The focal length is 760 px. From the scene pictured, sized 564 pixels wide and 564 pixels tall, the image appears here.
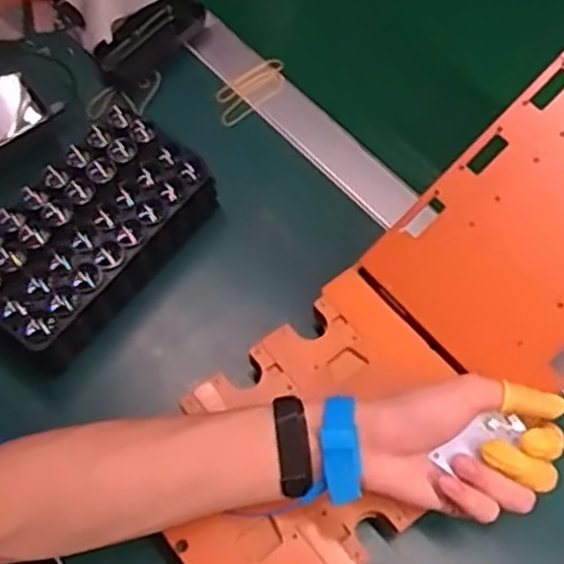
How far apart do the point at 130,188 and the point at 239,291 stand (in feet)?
0.378

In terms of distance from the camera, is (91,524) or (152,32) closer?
(91,524)

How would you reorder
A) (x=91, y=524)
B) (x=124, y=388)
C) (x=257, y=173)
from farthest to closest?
(x=257, y=173) > (x=124, y=388) > (x=91, y=524)

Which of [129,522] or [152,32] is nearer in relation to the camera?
[129,522]

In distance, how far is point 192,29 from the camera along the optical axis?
69.7 cm

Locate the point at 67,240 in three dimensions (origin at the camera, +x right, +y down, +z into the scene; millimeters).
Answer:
(-156, -30, 552)

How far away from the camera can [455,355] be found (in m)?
0.526

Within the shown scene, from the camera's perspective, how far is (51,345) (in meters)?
0.531

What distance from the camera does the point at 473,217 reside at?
53.2 cm

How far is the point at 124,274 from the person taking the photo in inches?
21.68

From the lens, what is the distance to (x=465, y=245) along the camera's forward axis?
1.736 feet

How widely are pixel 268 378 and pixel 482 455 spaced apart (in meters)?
0.155

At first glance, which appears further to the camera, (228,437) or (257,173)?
(257,173)

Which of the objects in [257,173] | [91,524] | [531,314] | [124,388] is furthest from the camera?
[257,173]

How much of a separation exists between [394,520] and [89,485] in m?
0.195

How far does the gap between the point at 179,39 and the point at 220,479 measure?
0.424 m

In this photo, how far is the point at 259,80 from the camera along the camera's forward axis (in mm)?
695

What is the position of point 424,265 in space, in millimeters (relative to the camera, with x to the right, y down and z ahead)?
(100, -12, 536)

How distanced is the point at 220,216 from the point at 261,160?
0.070m

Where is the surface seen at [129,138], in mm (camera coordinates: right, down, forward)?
(-117, -110, 584)

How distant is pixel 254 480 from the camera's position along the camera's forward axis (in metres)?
0.453

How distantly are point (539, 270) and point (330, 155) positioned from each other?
0.229 metres

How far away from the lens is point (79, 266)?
547 mm
